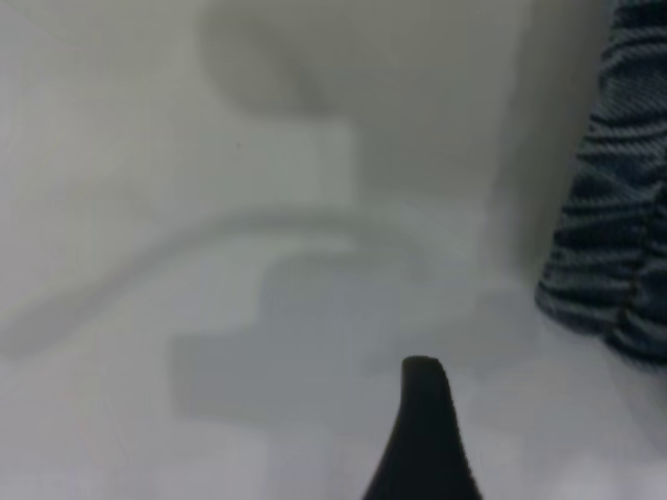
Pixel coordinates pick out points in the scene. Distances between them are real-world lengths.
need distance the spot at pixel [321, 298] to the spot at pixel [437, 181]
Answer in a sentence.
The real-world distance between the spot at pixel [321, 298] and the spot at pixel [437, 181] is approximately 1.6 inches.
How far away does the spot at pixel [68, 166] sit from the point where this was shot? Answer in a sentence.
Relative to the camera, the spot at pixel [68, 166] sits at a depth of 6.0 inches.
distance camera the spot at pixel [437, 181]
Answer in a sentence.
The estimated depth of the spot at pixel [437, 181] from the camera is 6.0 inches.
Now find how far the spot at pixel [543, 24] is from the spot at pixel [32, 239]. Answer in a sentence.
The distance from the spot at pixel [32, 239] to the spot at pixel [543, 24] is 5.1 inches.
Judging from the image, how far is the spot at pixel [546, 183] from the spot at pixel [68, 166]? Answer in a sentence.
From the spot at pixel [546, 183] to the spot at pixel [68, 166] it is 4.5 inches.
Find the distance between the spot at pixel [543, 24] and the camera. Answer in a sentence.
In this image, the depth of the spot at pixel [543, 24] is roughly 5.8 inches.
